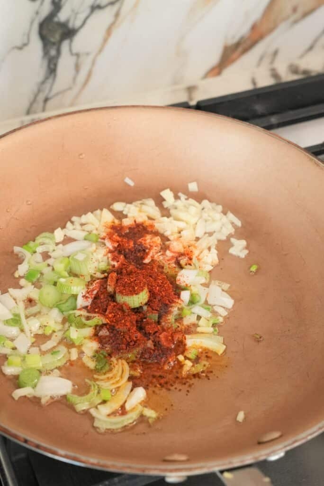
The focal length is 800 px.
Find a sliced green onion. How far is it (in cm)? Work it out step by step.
Pixel: (115, 419)
Endpoints: (94, 422), (140, 415)
Span in the image = sqrt((140 - 94)^2 + (422 - 415)^2) = 47 px
Actual span ≈ 2.5 cm
Depth = focal length * actual span / span in the image = 800 * 2.5 / 47 = 42.6 cm
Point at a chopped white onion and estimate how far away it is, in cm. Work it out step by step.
Pixel: (206, 342)
Endpoints: (185, 338), (225, 346)
Span in the image = sqrt((225 - 185)^2 + (346 - 338)^2) = 41 px
Actual span ≈ 2.4 cm
Depth = focal length * actual span / span in the image = 800 * 2.4 / 41 = 46.8 cm
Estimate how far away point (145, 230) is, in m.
0.53
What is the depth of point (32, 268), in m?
0.49
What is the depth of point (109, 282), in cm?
48.1
